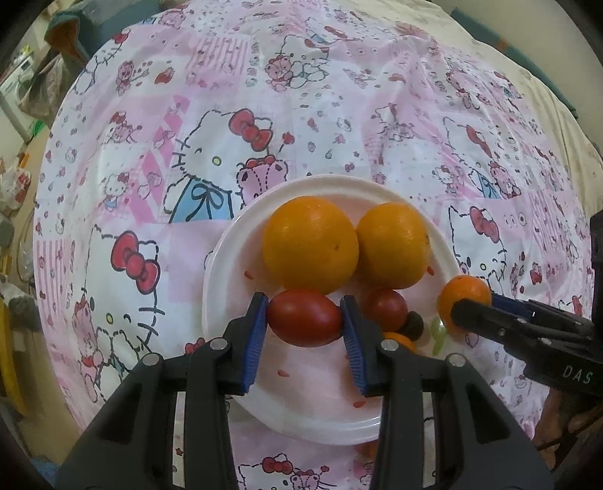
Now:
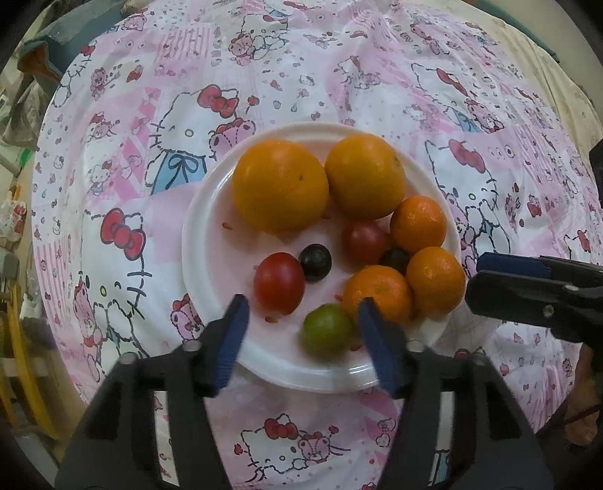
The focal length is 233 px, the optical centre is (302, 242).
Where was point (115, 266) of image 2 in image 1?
[126, 297]
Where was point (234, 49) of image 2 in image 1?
[270, 71]
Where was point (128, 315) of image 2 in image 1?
[136, 349]
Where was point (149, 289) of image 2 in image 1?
[161, 328]
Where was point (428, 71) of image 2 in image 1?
[459, 127]
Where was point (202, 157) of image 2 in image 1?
[228, 193]
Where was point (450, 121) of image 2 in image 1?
[474, 186]
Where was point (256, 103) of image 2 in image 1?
[291, 142]
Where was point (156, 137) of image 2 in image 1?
[180, 156]
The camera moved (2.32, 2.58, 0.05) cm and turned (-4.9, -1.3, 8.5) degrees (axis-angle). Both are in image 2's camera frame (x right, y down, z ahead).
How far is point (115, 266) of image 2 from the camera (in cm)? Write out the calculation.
Same point in image 1: (126, 297)
Lens distortion: too large to triangulate
Depth ≈ 12.3 cm
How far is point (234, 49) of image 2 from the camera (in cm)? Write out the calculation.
Same point in image 1: (270, 71)
Lens distortion: too large to triangulate
Depth ≈ 23.1 cm
